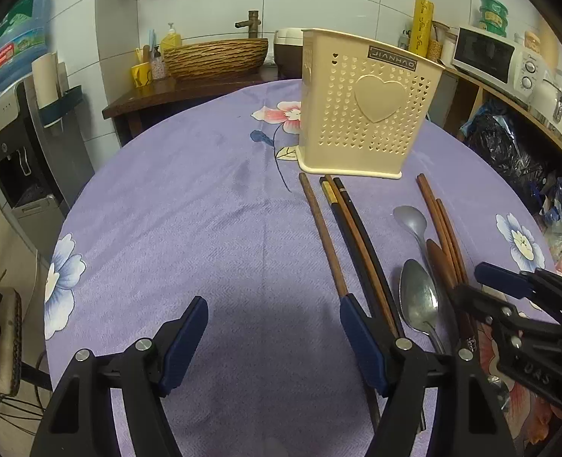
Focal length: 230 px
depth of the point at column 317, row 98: 7.4 in
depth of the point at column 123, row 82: 24.8 in
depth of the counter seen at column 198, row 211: 7.8 in
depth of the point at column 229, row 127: 12.6 in
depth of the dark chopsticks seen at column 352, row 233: 7.5 in
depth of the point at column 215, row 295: 5.8 in
